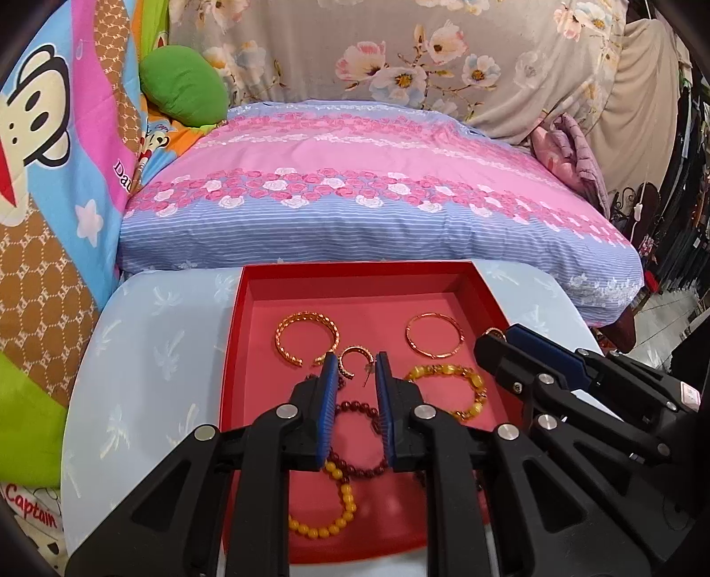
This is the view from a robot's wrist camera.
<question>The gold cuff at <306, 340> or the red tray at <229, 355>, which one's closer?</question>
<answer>red tray</answer>
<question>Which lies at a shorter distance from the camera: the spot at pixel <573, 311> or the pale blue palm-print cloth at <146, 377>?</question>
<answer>pale blue palm-print cloth at <146, 377></answer>
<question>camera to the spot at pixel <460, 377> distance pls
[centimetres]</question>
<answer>23.3</answer>
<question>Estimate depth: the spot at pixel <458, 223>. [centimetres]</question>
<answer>36.9</answer>
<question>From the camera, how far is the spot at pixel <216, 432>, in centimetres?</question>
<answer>6.6</answer>
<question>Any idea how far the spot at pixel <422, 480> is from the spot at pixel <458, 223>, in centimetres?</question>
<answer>33.0</answer>
